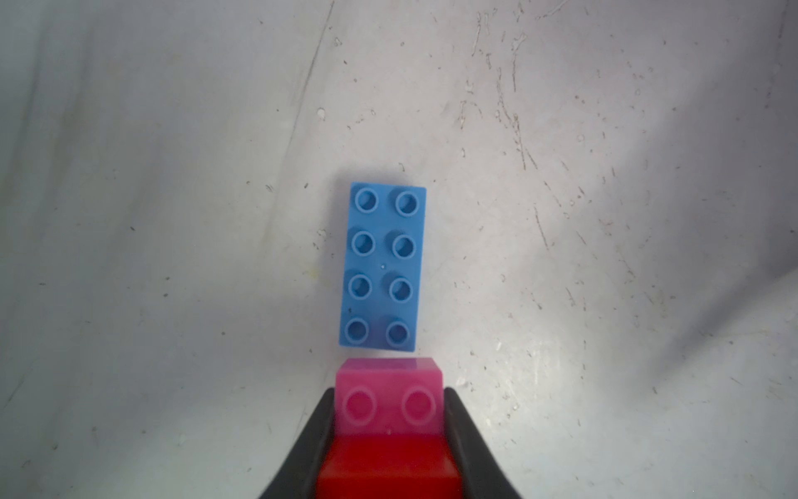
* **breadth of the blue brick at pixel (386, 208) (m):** 0.030
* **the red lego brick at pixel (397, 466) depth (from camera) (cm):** 7.0
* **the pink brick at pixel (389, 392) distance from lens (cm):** 8.5
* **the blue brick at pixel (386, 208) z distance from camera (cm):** 11.4
